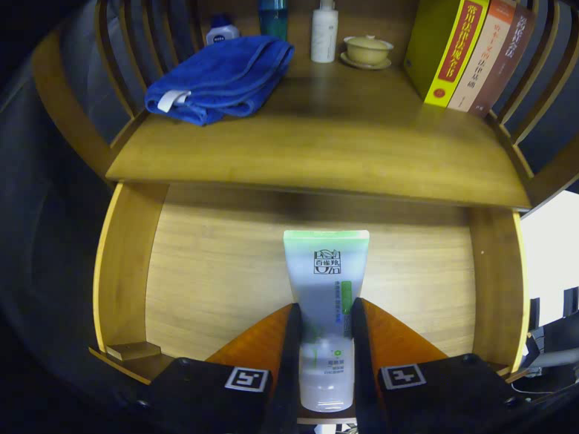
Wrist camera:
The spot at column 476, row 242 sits 32.1 cm from the camera.
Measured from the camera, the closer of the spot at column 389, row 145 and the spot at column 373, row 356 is the spot at column 373, row 356.
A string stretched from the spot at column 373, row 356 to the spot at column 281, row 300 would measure 28.7 cm.
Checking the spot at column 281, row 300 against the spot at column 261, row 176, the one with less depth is the spot at column 261, row 176.
